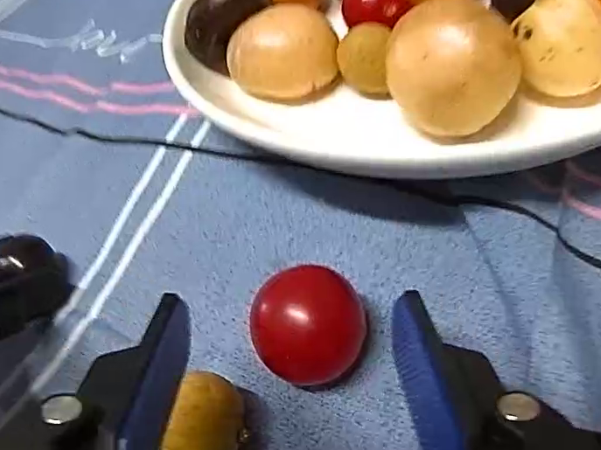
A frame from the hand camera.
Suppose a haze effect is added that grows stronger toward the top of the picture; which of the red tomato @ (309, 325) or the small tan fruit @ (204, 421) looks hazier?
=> the red tomato
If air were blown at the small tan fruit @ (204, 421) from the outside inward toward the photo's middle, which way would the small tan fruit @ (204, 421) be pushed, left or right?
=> right
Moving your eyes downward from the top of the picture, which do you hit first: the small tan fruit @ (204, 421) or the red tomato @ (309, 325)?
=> the red tomato
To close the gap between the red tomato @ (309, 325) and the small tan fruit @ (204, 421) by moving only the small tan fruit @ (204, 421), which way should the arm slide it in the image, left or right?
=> right
